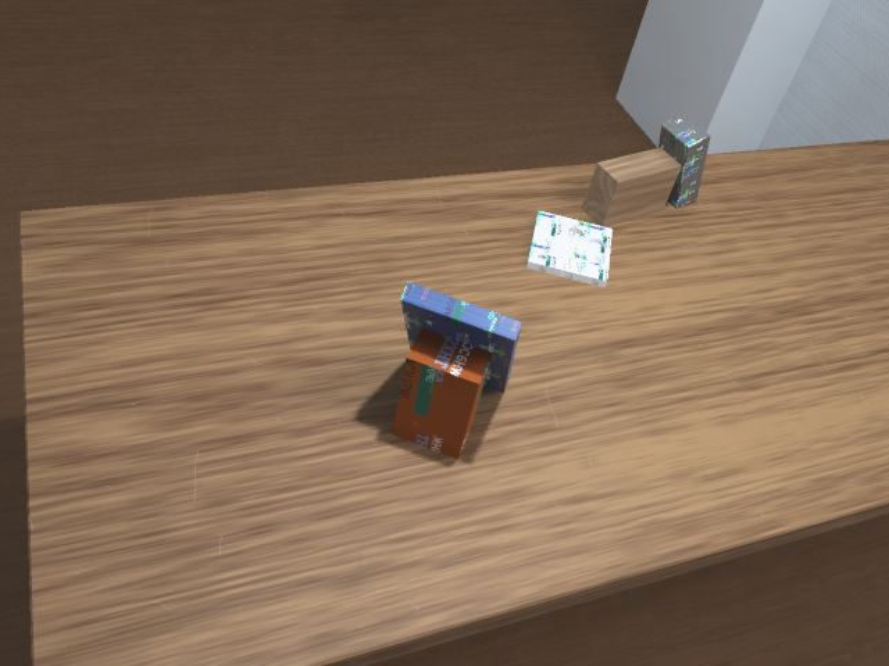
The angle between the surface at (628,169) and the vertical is 90 deg.
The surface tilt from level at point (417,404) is 90 deg.
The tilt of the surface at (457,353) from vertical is 90 deg.
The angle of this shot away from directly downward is 44 deg.
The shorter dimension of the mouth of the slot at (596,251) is 1 inch.
